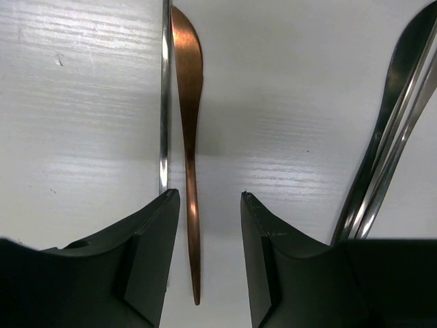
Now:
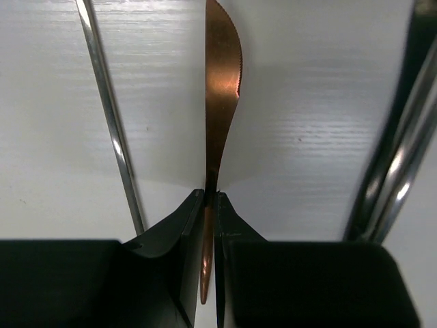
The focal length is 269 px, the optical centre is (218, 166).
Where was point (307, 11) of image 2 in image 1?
[325, 56]
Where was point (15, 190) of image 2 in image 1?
[49, 179]
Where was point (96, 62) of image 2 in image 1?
[163, 71]
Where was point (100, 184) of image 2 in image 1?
[134, 179]
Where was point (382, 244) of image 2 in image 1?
hidden
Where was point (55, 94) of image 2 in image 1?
[119, 93]
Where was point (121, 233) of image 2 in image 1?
hidden
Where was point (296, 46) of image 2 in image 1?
[314, 80]
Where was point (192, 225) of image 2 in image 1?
on the gripper
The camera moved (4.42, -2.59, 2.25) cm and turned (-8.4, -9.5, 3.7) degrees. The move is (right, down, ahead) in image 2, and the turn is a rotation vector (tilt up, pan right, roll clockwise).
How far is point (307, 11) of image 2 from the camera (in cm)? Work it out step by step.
In image 1: (325, 56)
Lens distortion: small
Corrected for the turn = (325, 56) rotated by (8.4, 9.5, -3.7) degrees = (382, -16)
Disparity in x = 382 - 307 = 75 px
Pixels from centre = 382 - 218 = 164 px
Depth = (focal length * move right - pixels from centre * move ahead) / disparity = (269 * 4.42 - 164 * 2.25) / 75 = (1188.98 - 369) / 75 = 819.98 / 75 = 10.9 cm
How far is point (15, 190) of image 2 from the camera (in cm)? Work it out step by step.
In image 1: (49, 179)
Lens distortion: small
Corrected for the turn = (49, 179) rotated by (8.4, 9.5, -3.7) degrees = (106, 149)
Disparity in x = 106 - 15 = 91 px
Pixels from centre = 106 - 218 = -112 px
Depth = (focal length * move right - pixels from centre * move ahead) / disparity = (269 * 4.42 - (-112) * 2.25) / 91 = (1188.98 - (-252)) / 91 = 1440.98 / 91 = 15.8 cm
